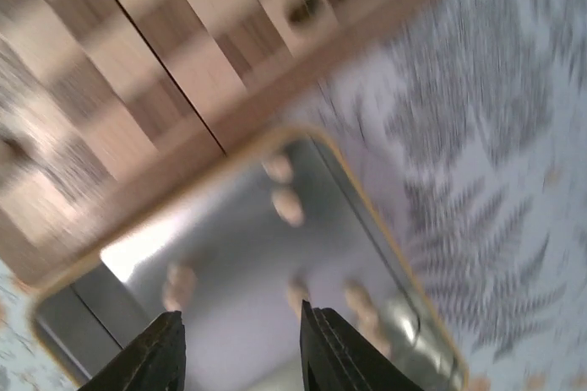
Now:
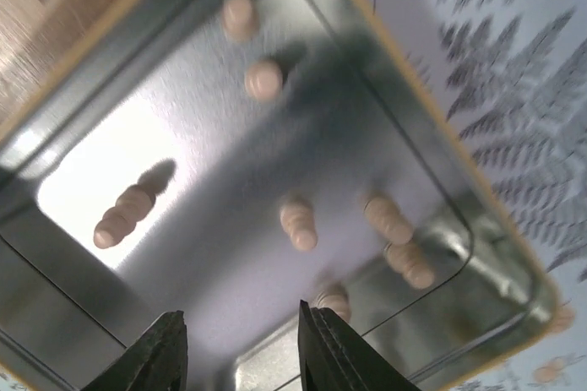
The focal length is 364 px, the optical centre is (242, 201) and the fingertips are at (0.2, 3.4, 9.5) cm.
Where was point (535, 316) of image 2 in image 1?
[455, 386]
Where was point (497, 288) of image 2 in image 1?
[434, 363]
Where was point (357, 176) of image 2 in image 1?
[342, 270]
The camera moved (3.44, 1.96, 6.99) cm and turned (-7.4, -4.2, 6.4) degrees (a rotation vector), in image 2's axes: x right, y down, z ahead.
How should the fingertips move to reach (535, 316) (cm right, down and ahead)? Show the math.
Match in image 1: (455, 386)
Lens distortion: small
With the camera's turn undone = (455, 386) rotated by (7.4, 4.2, -6.4) degrees = (497, 312)
Shift in x = 497 - 535 = -38 px
Pixels from centre = 497 - 242 = 255 px
Depth = (focal length × move right - pixels from centre × move ahead) / shift = (364 × 3.44 - 255 × 6.99) / (-38) = (1252.16 - 1782.45) / (-38) = -530.29 / (-38) = 14.0 cm
Right of the camera ≈ 11.5 cm
Down from the camera ≈ 4.4 cm
From the fingertips = (right, down, depth) - fingertips = (11.5, 4.4, 14.0) - (0.2, 3.4, 9.5) = (11.3, 1.0, 4.5) cm
Between the fingers? no
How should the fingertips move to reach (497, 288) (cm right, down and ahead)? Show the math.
Match in image 1: (434, 363)
Lens distortion: small
With the camera's turn undone = (434, 363) rotated by (7.4, 4.2, -6.4) degrees = (474, 292)
Shift in x = 474 - 497 = -23 px
Pixels from centre = 474 - 242 = 232 px
Depth = (focal length × move right - pixels from centre × move ahead) / shift = (364 × 3.44 - 232 × 6.99) / (-23) = (1252.16 - 1621.68) / (-23) = -369.52 / (-23) = 16.1 cm
Right of the camera ≈ 11.5 cm
Down from the camera ≈ 3.9 cm
From the fingertips = (right, down, depth) - fingertips = (11.5, 3.9, 16.1) - (0.2, 3.4, 9.5) = (11.3, 0.5, 6.6) cm
Between the fingers? no
